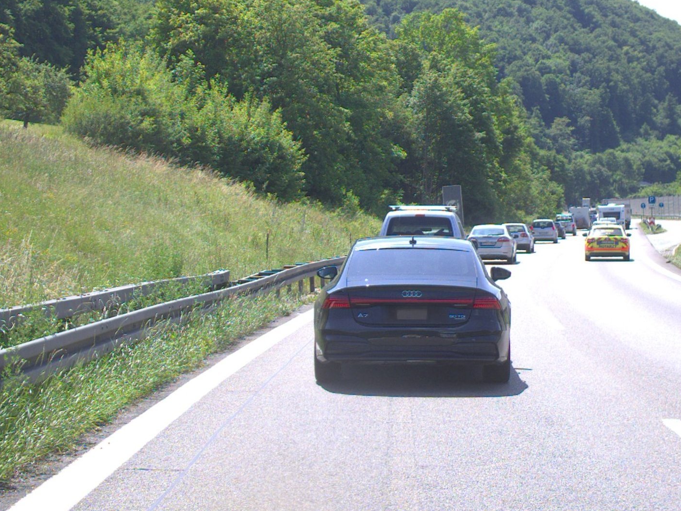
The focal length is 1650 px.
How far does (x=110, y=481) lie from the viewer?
32.4 feet

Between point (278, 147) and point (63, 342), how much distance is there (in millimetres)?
67727

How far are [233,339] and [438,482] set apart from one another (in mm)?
10279

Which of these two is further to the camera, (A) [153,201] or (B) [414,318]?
(A) [153,201]

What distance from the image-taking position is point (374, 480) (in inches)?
389

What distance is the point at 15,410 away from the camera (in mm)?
10032

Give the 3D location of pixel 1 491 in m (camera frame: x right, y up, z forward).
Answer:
(-1.79, -1.24, 8.81)

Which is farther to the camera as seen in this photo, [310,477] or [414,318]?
[414,318]

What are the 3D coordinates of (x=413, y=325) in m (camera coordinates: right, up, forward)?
(0.65, -0.62, 14.76)

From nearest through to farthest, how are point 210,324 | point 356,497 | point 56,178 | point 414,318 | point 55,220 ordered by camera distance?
point 356,497 < point 414,318 < point 210,324 < point 55,220 < point 56,178

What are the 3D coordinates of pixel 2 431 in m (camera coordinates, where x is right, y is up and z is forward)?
(-1.93, -1.00, 9.51)

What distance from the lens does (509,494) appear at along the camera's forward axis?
9.40 meters

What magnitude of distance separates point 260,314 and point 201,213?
2416cm

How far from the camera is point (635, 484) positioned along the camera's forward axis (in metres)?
9.84

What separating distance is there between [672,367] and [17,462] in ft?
33.3

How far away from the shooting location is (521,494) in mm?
9419

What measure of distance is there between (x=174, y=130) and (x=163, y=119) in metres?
2.02

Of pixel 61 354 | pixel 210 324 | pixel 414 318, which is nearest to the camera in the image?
pixel 61 354

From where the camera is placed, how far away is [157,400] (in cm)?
1438

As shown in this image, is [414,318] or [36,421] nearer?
[36,421]

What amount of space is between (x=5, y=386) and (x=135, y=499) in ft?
4.79

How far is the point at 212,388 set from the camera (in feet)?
50.8

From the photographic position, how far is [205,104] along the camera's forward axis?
251ft
